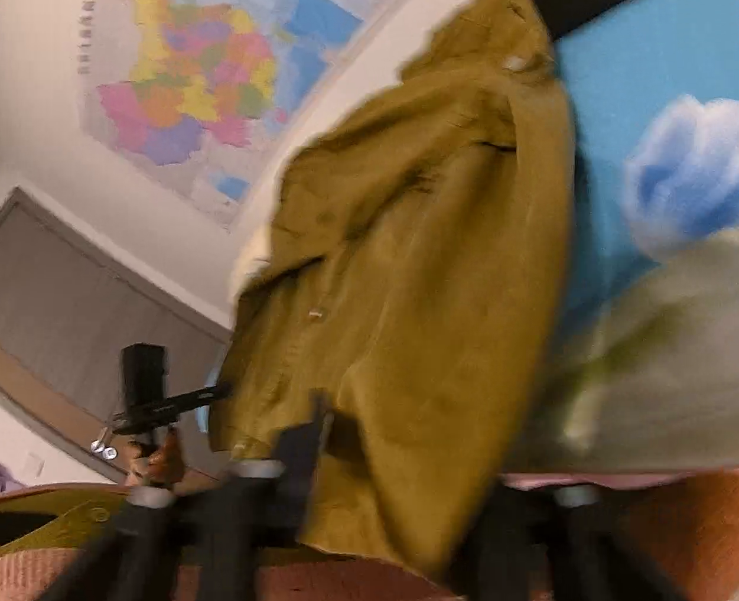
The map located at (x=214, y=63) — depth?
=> roughly 589 millimeters
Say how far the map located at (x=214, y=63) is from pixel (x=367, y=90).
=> roughly 332 millimeters
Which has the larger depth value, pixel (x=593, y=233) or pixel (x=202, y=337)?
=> pixel (x=202, y=337)
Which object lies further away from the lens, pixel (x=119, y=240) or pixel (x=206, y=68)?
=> pixel (x=119, y=240)
